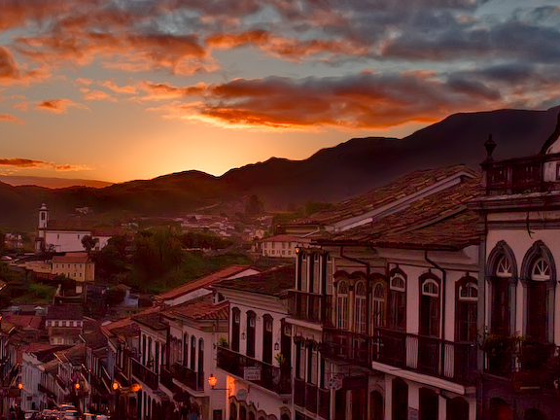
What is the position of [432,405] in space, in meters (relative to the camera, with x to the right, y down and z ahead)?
(3.85, 4.96, 24.49)

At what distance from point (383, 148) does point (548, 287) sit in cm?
4320

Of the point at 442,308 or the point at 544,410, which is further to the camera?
the point at 442,308

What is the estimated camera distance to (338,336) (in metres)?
28.1

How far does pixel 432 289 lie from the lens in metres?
24.3

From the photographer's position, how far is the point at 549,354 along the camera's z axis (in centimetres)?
1900

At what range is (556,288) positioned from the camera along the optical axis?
19.4 metres

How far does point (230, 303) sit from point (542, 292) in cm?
2107

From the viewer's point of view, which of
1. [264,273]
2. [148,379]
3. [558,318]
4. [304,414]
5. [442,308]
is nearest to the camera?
[558,318]

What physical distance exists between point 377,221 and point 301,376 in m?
6.88

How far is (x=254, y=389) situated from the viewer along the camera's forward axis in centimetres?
3732

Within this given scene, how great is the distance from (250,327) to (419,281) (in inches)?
544

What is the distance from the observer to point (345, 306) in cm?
2934

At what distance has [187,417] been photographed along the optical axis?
42816mm

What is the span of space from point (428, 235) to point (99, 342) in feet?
179

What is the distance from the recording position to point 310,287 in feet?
105

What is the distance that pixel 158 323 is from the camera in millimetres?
50740

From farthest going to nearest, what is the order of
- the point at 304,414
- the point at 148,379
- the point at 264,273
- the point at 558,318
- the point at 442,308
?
the point at 148,379 → the point at 264,273 → the point at 304,414 → the point at 442,308 → the point at 558,318

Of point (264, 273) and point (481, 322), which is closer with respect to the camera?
point (481, 322)

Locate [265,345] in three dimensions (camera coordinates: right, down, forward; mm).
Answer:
(-523, 5039, 35974)

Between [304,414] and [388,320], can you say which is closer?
[388,320]

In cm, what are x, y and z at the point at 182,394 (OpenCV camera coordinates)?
(-431, 814, 4279)

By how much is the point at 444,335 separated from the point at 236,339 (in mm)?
16479
